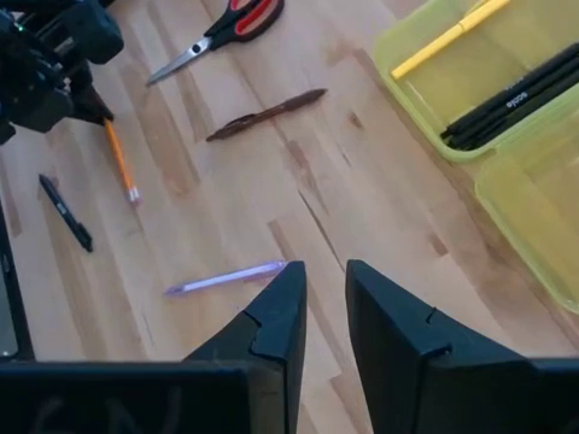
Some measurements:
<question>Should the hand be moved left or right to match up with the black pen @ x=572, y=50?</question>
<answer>right</answer>
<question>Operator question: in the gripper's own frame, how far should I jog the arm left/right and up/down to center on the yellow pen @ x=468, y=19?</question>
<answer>right by 5.8in and up by 3.8in</answer>
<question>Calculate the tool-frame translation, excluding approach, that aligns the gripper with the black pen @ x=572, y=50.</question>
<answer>right by 8.7in and up by 2.8in</answer>
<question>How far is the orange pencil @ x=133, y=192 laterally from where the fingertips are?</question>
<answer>left by 7.9in</answer>
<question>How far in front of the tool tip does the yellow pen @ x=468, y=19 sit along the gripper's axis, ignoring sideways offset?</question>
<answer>11.9in</answer>
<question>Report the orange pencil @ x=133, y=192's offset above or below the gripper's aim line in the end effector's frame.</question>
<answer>down by 3.2in</answer>
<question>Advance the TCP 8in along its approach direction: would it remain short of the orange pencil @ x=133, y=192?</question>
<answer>yes</answer>
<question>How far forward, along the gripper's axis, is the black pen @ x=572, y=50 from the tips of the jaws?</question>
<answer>10.2in</answer>
